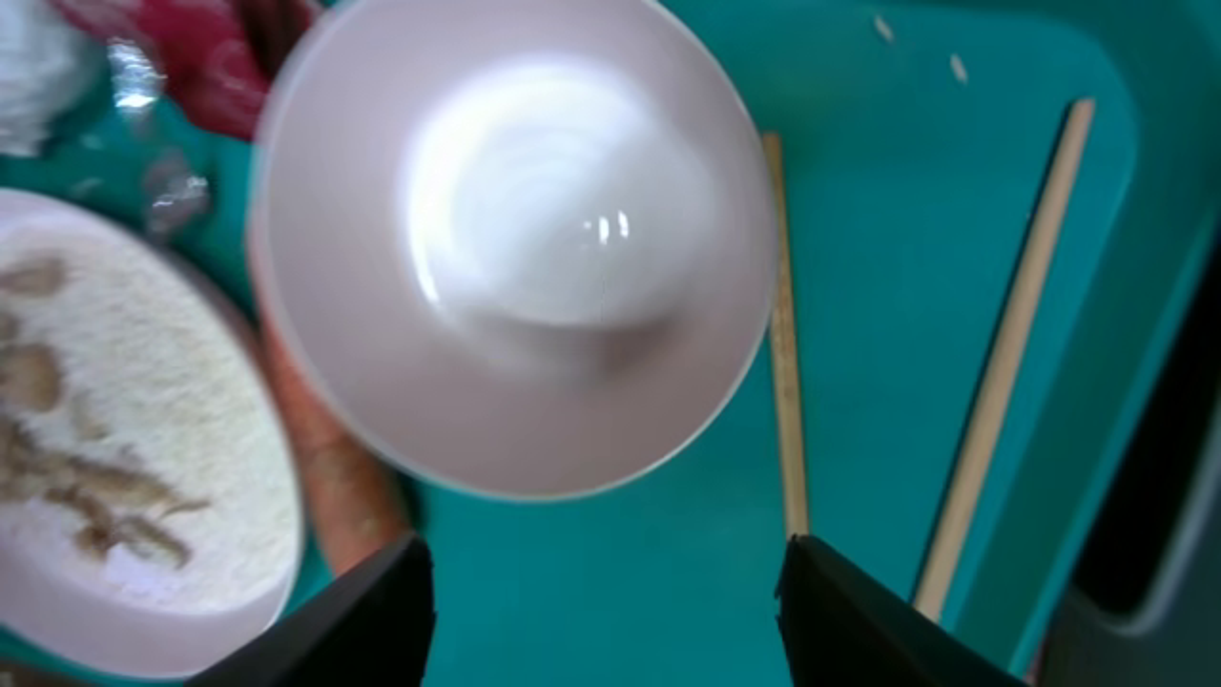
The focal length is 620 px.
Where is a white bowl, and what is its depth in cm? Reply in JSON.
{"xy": [516, 216], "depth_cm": 17.9}
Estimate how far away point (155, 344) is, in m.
0.210
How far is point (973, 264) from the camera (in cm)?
16.7
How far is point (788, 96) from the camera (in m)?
0.165
